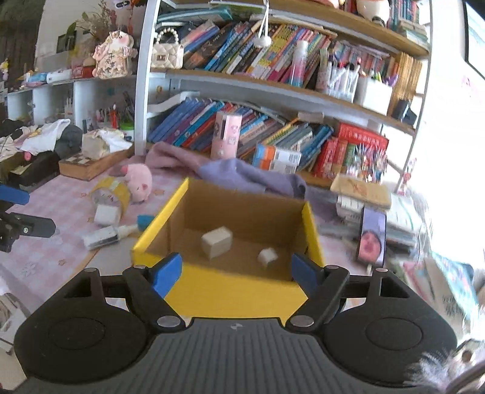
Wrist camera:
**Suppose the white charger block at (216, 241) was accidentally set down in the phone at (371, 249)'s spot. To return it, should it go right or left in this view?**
Left.

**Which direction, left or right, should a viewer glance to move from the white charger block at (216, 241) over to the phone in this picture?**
Right.

